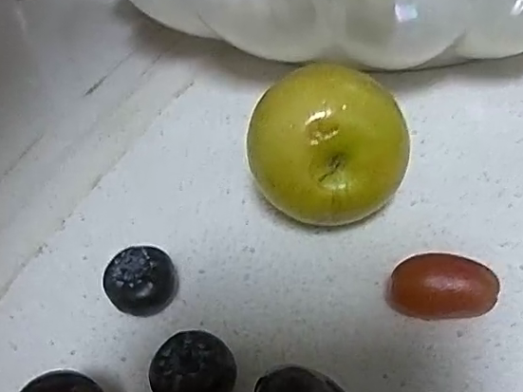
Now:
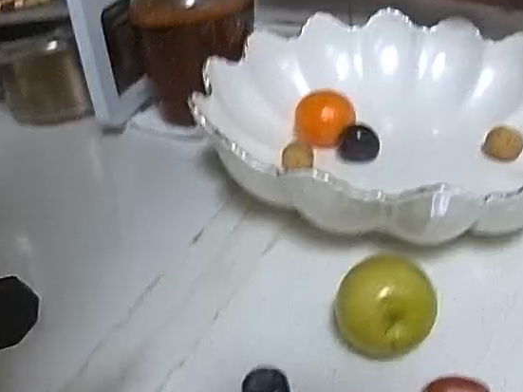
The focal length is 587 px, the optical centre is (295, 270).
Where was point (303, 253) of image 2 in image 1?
[227, 92]
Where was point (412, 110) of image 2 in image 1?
out of view
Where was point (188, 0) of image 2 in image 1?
out of view
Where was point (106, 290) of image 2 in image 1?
out of view
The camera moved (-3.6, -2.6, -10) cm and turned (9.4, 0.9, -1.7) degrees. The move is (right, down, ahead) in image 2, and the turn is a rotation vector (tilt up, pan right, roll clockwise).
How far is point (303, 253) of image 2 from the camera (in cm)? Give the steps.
Same point in image 1: (227, 92)
Lens distortion: too large to triangulate
Depth ≈ 34.8 cm
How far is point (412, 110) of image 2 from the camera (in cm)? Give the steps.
Same point in image 1: out of view, so can't triangulate
Depth ≈ 46.1 cm
